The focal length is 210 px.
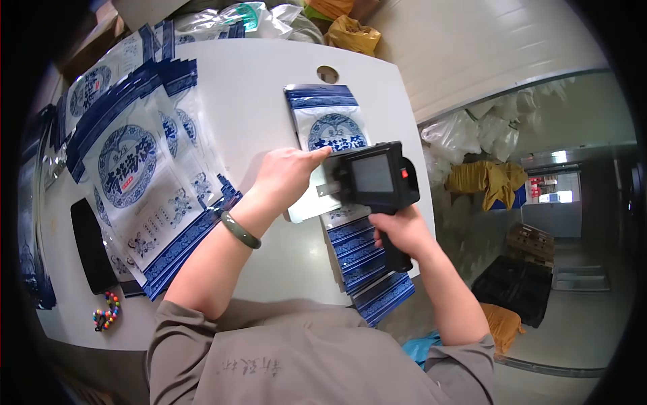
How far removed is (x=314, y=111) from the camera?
1.152 feet

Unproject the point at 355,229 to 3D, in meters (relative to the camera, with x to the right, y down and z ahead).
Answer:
(0.050, 0.028, 0.389)

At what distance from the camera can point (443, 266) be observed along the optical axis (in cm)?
26.1

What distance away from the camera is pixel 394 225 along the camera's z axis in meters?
0.291

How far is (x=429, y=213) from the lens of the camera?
49.9 cm

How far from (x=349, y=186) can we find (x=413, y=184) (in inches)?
4.76

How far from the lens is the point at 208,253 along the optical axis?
223 mm

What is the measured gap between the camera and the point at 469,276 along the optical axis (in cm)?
176.3

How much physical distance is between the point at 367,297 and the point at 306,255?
15.5cm

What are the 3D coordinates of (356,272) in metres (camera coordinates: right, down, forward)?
(0.051, 0.107, 0.371)

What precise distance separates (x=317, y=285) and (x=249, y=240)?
7.61 inches

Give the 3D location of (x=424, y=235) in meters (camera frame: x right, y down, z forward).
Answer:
(0.138, 0.030, 0.277)

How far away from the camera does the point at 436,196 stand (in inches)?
58.27

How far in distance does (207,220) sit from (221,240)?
5.2 cm

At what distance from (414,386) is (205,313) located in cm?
26.9

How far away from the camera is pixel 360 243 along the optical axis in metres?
0.385

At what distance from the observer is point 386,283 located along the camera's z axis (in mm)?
426

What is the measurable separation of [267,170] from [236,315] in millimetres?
247
